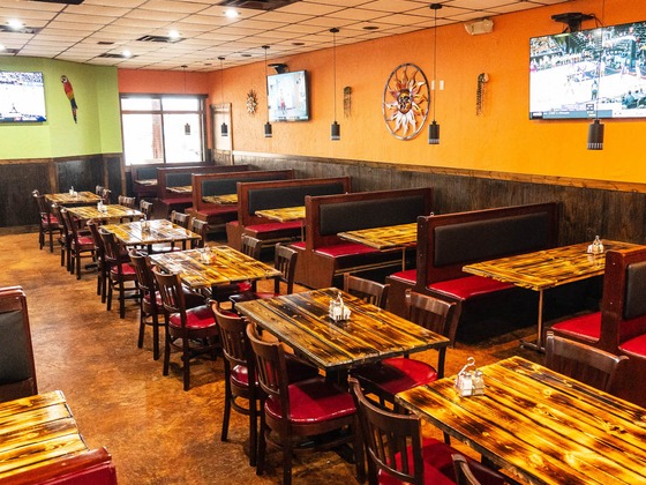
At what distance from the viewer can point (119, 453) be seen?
12.5ft

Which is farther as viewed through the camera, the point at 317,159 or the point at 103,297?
the point at 317,159

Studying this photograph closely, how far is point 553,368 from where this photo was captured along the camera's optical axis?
3064mm

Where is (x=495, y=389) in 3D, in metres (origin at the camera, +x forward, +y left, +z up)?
(2.64, -0.76, -0.65)

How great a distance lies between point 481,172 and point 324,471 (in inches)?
195

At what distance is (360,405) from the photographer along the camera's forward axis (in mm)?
2433

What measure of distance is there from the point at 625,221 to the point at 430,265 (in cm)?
208

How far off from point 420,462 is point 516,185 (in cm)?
535

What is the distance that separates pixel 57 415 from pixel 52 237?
29.0 ft

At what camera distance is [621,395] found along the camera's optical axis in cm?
396

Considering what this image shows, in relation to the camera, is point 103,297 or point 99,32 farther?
point 99,32

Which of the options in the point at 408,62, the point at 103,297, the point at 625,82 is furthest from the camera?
the point at 408,62

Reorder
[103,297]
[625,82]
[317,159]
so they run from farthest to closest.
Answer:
[317,159] → [103,297] → [625,82]

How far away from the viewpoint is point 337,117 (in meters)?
10.1

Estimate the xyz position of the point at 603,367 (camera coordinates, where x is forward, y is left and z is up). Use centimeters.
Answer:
(277, -131, -58)

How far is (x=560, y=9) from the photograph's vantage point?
6400mm

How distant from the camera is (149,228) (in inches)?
270

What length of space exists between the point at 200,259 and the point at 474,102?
13.5 ft

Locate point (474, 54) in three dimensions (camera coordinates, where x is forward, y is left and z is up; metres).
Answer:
(7.44, -1.88, 2.32)

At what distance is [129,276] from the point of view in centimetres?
636

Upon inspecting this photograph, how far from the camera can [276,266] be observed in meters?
5.59

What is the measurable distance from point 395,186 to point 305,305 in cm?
532

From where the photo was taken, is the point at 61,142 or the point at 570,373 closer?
the point at 570,373
